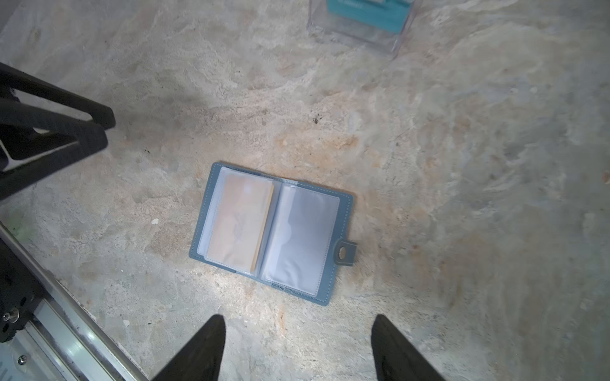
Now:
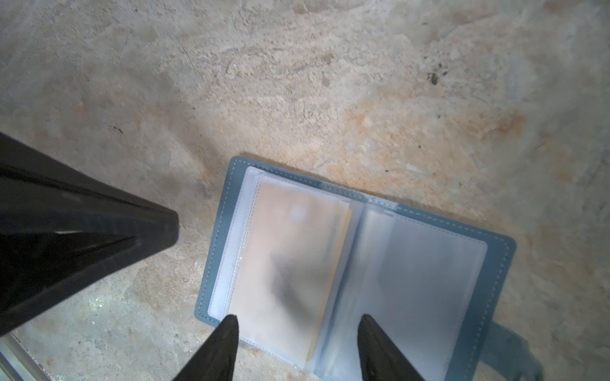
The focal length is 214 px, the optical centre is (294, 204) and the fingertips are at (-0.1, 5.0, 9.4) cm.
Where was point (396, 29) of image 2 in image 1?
[297, 98]
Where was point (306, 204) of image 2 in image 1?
[251, 184]
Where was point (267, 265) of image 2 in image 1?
[230, 219]
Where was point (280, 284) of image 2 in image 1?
[237, 228]
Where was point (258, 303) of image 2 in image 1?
[225, 241]
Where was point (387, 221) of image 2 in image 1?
[292, 190]
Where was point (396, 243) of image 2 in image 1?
[297, 201]
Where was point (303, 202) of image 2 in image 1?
[249, 183]
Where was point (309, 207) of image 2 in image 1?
[252, 185]
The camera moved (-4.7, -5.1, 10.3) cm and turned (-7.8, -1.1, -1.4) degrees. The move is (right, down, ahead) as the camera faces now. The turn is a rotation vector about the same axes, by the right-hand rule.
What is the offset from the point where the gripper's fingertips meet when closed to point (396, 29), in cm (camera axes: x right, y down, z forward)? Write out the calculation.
Same point in image 1: (297, 98)
Lens distortion: small
Without the rotation = (297, 98) rotated by (7.8, 1.1, 1.4) degrees = (305, 59)
Disparity in x = 305 - 396 = -91 px
Pixels from centre = 305 - 294 = 11 px
Depth = (focal length · move right - pixels from centre · move ahead) / disparity = (214 · (-4.7) - 11 · 10.3) / (-91) = (-1005.8 - 113.3) / (-91) = -1119.1 / (-91) = 12.3 cm
Right of the camera ≈ 5.9 cm
Down from the camera ≈ -9.4 cm
Offset = (right, down, depth) - fingertips = (5.9, -9.4, 12.3) - (-0.1, 5.0, 9.4) = (6.0, -14.4, 2.9) cm
Would the fingertips close on that exact spot? no
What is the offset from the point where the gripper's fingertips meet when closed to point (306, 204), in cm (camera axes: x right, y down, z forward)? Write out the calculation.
Same point in image 1: (251, 184)
Lens distortion: small
Without the rotation = (251, 184) rotated by (7.8, 1.1, 1.4) degrees = (255, 153)
Disparity in x = 255 - 306 = -51 px
Pixels from centre = 255 - 294 = -39 px
Depth = (focal length · move right - pixels from centre · move ahead) / disparity = (214 · (-4.7) - (-39) · 10.3) / (-51) = (-1005.8 - (-401.7)) / (-51) = -604.1 / (-51) = 11.8 cm
Right of the camera = (x - centre x) · depth / focal length = (306 - 294) · 11.8 / 214 = 0.7 cm
Down from the camera = (y - centre y) · depth / focal length = (204 - 204) · 11.8 / 214 = 0.0 cm
Offset = (right, down, depth) - fingertips = (0.7, 0.0, 11.8) - (-0.1, 5.0, 9.4) = (0.8, -5.0, 2.4) cm
Would the fingertips close on that exact spot? no
